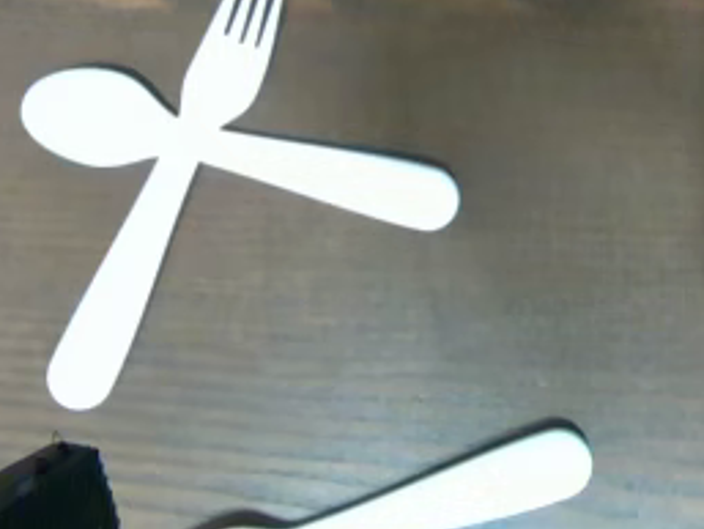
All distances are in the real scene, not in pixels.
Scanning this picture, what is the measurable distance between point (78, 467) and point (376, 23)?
0.252m

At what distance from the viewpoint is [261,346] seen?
32.2 cm

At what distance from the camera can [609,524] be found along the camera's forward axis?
29.9 centimetres

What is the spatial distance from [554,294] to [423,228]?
52 millimetres

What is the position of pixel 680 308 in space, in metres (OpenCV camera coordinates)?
(0.115, 0.016, 0.300)

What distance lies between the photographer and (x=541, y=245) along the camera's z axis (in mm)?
310

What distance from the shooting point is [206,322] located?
1.068 feet

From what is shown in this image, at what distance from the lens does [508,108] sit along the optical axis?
1.035 feet

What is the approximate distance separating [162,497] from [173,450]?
15 millimetres

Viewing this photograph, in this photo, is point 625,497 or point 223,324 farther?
point 223,324

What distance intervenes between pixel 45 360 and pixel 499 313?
157mm

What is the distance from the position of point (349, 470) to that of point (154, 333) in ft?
0.270

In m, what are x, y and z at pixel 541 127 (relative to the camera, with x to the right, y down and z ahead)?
(0.068, -0.049, 0.313)

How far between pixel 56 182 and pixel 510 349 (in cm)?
17.2

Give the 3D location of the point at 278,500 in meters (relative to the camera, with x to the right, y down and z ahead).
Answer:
(-0.023, 0.079, 0.317)

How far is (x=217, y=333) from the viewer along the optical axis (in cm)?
32.5

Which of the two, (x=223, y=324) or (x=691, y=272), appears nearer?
(x=691, y=272)

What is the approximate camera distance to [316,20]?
329mm

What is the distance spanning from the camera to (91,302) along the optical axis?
33.2cm

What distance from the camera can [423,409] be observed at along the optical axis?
0.312 metres

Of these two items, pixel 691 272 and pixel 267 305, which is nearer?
pixel 691 272
